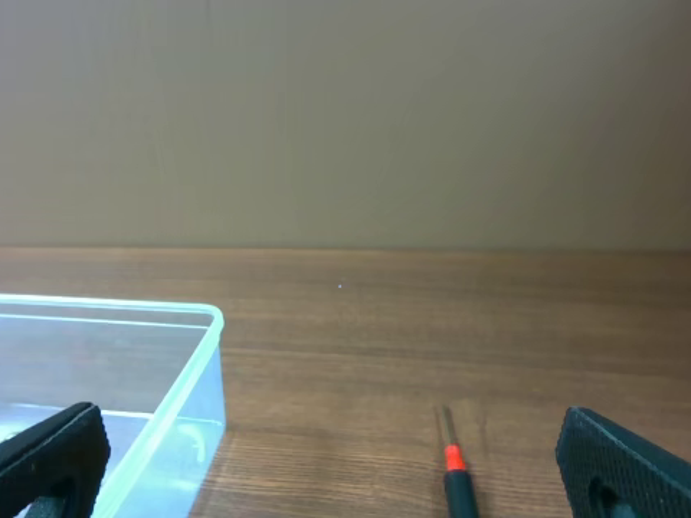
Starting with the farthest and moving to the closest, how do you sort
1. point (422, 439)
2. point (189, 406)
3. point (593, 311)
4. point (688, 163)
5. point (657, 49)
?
point (688, 163)
point (657, 49)
point (593, 311)
point (422, 439)
point (189, 406)

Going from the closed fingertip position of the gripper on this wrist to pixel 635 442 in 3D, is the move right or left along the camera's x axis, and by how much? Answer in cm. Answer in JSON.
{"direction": "right", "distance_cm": 4.9}

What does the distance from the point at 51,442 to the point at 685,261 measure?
690mm

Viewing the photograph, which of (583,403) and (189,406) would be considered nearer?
(189,406)

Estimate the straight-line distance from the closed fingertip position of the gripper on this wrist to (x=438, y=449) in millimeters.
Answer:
263

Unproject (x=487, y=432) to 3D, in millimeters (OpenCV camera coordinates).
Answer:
(103, 126, 341)

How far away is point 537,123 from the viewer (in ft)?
1.844

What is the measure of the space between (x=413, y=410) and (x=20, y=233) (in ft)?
2.139

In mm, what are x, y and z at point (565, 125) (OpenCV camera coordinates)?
(262, -159, 560)

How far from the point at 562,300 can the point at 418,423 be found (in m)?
0.250

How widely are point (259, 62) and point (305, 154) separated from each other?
123 mm

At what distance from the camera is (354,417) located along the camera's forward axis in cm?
35.7

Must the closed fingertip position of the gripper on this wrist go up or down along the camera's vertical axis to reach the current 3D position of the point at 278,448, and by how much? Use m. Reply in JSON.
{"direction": "down", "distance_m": 0.101}

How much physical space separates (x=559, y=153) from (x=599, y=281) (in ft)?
0.530

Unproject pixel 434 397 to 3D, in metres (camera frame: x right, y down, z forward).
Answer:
(0.071, 0.111, 0.375)

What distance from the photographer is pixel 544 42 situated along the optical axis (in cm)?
52.4

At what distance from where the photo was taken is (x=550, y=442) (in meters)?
0.332

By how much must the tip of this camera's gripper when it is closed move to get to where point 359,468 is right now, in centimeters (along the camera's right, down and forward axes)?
(1.2, 10.7, 22.1)

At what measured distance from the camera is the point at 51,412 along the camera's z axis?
0.366m

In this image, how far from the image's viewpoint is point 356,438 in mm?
339

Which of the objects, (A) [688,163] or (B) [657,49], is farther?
(A) [688,163]

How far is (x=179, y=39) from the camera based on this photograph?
1.811 ft

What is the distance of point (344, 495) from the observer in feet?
0.972

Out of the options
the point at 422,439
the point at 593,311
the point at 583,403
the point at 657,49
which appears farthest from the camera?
the point at 657,49

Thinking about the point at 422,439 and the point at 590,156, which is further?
the point at 590,156

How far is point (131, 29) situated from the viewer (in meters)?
0.551

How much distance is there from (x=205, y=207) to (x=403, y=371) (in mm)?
382
